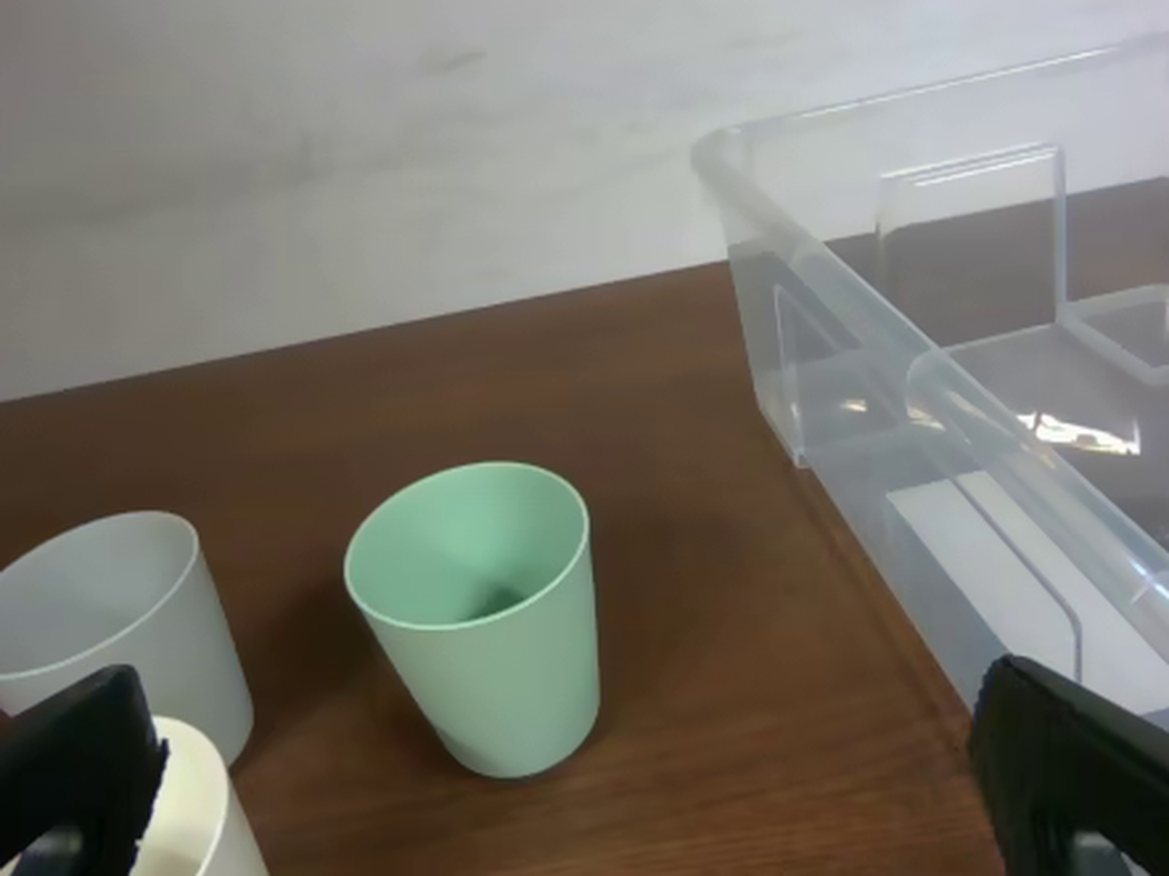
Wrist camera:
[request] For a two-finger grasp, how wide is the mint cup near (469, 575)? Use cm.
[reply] Close to 6.5 cm.
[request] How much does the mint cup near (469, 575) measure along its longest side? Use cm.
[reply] It's 10.1 cm long.
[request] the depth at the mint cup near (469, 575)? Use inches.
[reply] Approximately 12.3 in.
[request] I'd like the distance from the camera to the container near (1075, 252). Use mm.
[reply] I'd estimate 444 mm.
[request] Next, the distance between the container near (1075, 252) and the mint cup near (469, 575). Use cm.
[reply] Around 35.6 cm, point to point.
